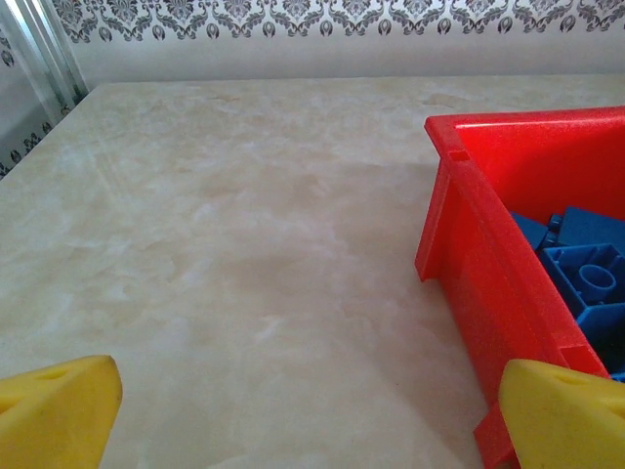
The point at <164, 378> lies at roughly 17.7 cm from the camera.
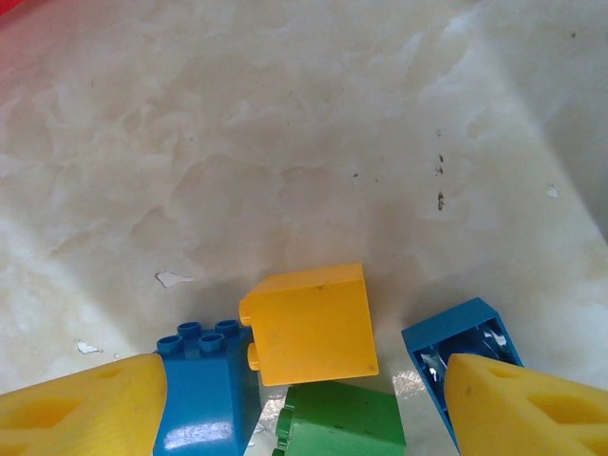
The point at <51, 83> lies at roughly 15.8 cm from the camera.
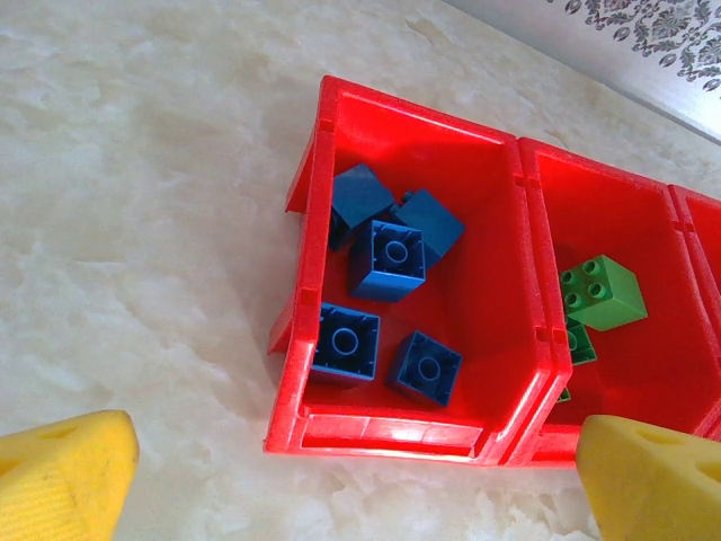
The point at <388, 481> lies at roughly 23.5 cm from the camera.
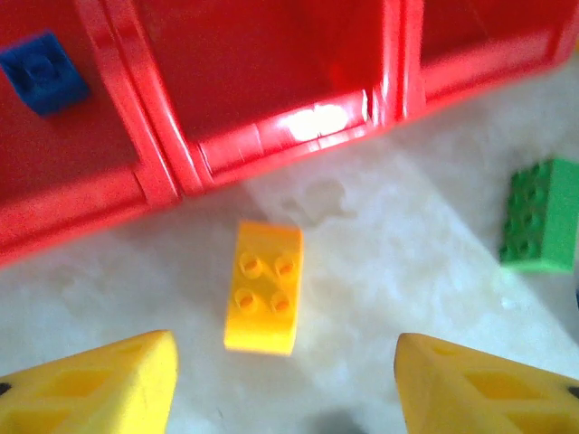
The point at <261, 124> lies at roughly 17.2 cm from the camera.
